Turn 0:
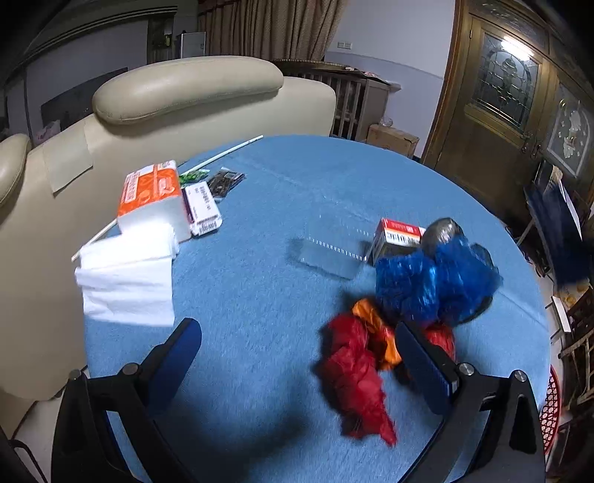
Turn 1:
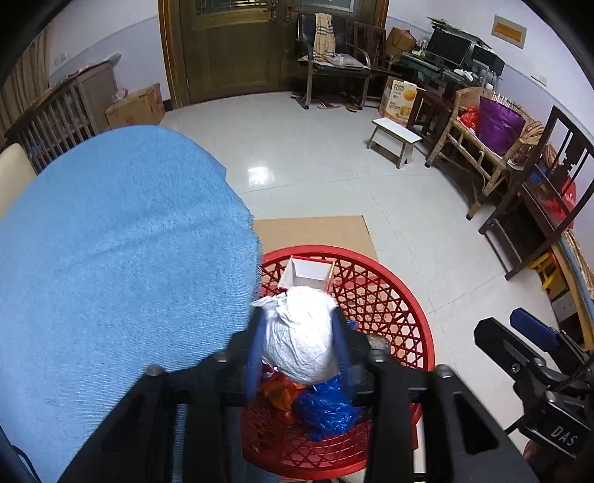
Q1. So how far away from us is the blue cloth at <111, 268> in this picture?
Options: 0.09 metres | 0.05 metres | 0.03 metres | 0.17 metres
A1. 0.17 metres

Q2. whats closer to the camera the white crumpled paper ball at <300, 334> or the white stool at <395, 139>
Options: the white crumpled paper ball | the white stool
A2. the white crumpled paper ball

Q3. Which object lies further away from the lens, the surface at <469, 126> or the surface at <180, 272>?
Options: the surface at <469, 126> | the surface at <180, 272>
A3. the surface at <469, 126>

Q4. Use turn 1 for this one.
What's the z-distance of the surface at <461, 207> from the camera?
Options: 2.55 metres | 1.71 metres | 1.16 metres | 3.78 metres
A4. 1.16 metres

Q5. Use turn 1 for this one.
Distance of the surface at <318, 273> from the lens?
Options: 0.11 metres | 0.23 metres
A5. 0.23 metres

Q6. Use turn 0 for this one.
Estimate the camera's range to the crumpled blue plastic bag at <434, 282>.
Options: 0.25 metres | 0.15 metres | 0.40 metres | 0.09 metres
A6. 0.15 metres

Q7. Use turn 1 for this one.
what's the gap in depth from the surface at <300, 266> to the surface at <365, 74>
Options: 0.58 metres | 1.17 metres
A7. 1.17 metres

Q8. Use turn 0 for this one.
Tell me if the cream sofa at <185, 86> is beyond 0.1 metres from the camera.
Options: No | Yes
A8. Yes

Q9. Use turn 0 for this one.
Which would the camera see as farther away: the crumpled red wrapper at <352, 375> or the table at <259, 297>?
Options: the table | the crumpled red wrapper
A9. the table

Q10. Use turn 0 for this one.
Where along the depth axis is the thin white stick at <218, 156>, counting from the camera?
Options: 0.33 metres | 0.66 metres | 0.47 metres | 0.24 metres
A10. 0.47 metres

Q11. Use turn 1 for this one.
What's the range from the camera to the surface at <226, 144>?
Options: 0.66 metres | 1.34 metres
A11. 1.34 metres

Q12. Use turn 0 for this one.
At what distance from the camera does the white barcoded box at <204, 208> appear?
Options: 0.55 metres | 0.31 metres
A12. 0.31 metres

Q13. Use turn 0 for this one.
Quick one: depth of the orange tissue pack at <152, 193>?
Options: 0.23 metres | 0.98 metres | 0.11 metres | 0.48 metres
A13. 0.23 metres

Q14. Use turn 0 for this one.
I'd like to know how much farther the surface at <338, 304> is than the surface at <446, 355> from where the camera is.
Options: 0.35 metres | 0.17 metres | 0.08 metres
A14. 0.17 metres

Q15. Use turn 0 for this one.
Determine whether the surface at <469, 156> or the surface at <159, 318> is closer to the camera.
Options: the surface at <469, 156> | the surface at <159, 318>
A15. the surface at <159, 318>

